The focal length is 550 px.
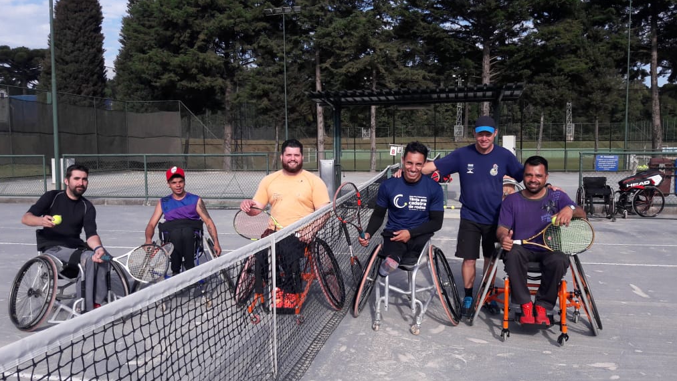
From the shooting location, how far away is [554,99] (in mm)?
35189

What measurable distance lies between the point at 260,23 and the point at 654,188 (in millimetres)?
30526

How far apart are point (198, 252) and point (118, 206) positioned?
1038cm

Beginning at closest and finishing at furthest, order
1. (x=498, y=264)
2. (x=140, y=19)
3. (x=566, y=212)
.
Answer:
(x=566, y=212) → (x=498, y=264) → (x=140, y=19)

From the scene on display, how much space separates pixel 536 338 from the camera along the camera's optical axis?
178 inches

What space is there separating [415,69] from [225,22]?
1301 centimetres

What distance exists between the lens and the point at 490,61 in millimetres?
35670

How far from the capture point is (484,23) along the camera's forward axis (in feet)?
113

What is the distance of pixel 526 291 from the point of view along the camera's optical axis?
438 centimetres

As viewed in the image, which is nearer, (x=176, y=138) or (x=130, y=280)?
(x=130, y=280)

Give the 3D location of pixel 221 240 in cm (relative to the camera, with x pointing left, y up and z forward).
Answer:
(204, -88, 947)

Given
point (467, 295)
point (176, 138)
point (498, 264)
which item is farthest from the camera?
point (176, 138)

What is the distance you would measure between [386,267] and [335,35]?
3204 centimetres

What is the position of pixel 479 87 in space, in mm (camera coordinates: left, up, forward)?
(-2985, 2166, 11519)

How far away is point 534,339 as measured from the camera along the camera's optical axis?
4.51 m

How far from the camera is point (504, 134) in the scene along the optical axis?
42.8 m

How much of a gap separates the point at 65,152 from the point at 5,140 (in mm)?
3373

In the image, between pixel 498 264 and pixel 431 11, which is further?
pixel 431 11

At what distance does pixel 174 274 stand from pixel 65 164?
1138 centimetres

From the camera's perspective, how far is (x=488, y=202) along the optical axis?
16.0 ft

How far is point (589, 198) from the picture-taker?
1163 centimetres

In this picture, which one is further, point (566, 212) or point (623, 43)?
point (623, 43)

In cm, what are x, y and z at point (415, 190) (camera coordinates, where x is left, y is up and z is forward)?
(-66, 0, 469)
